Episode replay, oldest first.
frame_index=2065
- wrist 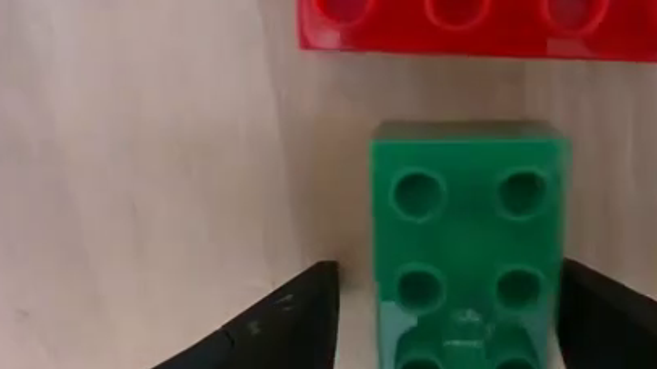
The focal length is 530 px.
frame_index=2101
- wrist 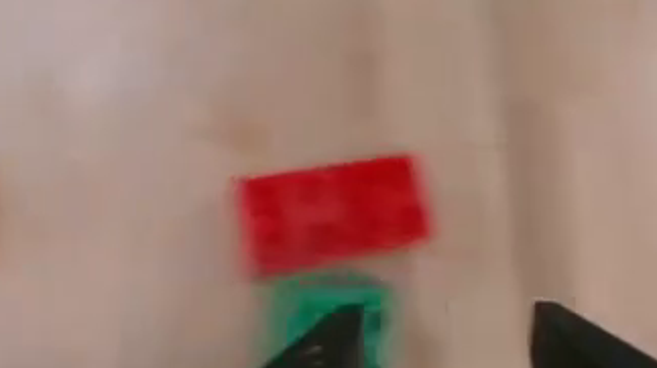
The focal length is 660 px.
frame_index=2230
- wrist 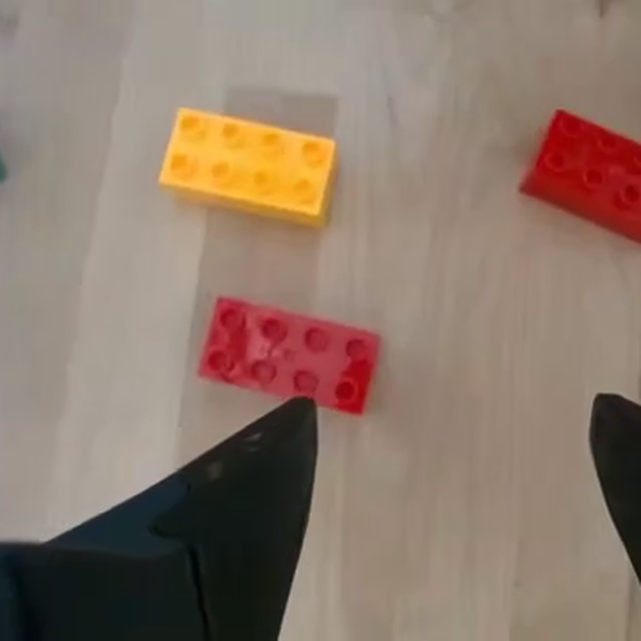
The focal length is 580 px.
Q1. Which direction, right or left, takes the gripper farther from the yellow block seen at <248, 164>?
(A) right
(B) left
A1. (A) right

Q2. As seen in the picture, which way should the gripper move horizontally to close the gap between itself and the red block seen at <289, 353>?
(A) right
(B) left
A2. (B) left

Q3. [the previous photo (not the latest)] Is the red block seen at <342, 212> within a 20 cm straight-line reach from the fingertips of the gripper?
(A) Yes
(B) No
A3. (A) Yes

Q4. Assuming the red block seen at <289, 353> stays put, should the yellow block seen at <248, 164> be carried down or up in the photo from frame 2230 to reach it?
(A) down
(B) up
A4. (A) down

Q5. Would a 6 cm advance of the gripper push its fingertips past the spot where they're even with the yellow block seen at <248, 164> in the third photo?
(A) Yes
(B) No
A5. (B) No

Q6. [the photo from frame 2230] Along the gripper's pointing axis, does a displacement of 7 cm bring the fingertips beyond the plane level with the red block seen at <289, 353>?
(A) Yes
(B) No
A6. (B) No

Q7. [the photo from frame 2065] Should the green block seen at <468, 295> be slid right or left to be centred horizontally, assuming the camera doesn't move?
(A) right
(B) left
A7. (B) left

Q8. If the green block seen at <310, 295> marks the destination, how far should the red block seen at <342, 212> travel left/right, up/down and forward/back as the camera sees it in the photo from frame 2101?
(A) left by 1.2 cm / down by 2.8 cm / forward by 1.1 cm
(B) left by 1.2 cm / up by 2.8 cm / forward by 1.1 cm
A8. (A) left by 1.2 cm / down by 2.8 cm / forward by 1.1 cm

